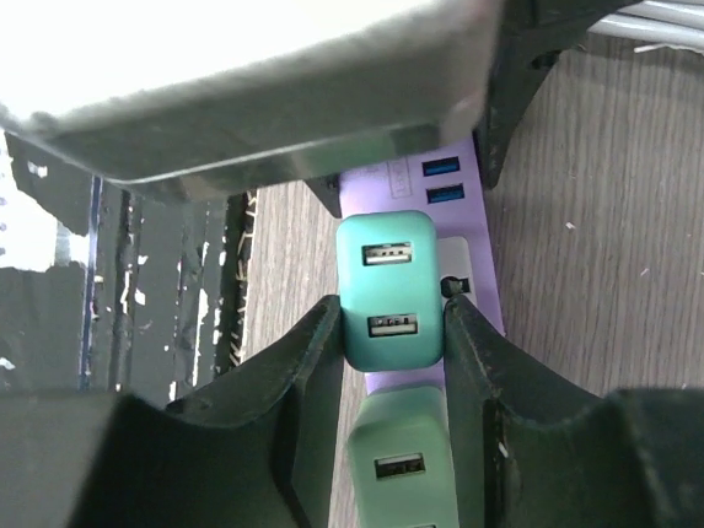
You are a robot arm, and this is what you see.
Question: So if the teal USB adapter seen at (388, 276) were to go to where the plug seen at (399, 452) is, what's that move in the camera's left/right, up/down and forward/back?
Answer: right by 0.1 inches / down by 1.7 inches / forward by 0.0 inches

Question: Is the teal USB adapter too wide for gripper fingers that max out at 0.4 inches?
Answer: yes

